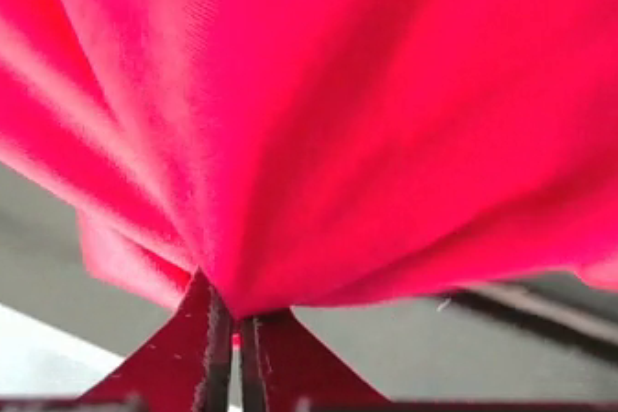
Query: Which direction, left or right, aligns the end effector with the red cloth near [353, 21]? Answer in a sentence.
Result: Relative to my fingers, the red cloth near [353, 21] is on my right.
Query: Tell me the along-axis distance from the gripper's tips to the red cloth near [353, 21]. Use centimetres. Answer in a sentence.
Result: The remaining forward travel before the fingers are even with the red cloth near [353, 21] is 4.7 centimetres.
